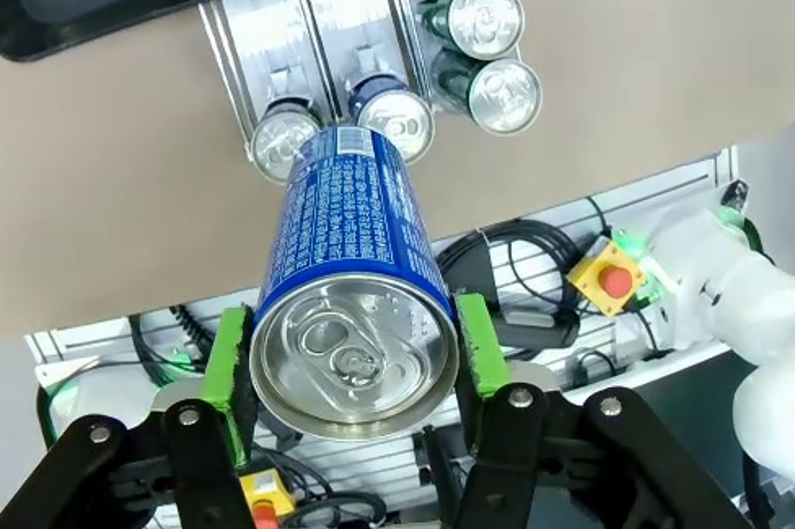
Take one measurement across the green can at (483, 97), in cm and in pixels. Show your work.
Real span ≈ 4.3 cm
Endpoints: (479, 125), (489, 62)
Span in pixels = √((489 - 479)² + (125 - 62)²) = 64 px
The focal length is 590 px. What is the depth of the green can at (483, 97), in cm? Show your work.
Distance = focal length × real span / span in pixels = 590 × 4.3 / 64 = 39.6 cm
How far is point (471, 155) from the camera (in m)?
0.540
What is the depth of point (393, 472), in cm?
83.2
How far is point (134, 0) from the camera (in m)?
0.483
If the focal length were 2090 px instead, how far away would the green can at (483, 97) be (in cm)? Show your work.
Distance = focal length × real span / span in pixels = 2090 × 4.3 / 64 = 140.4 cm
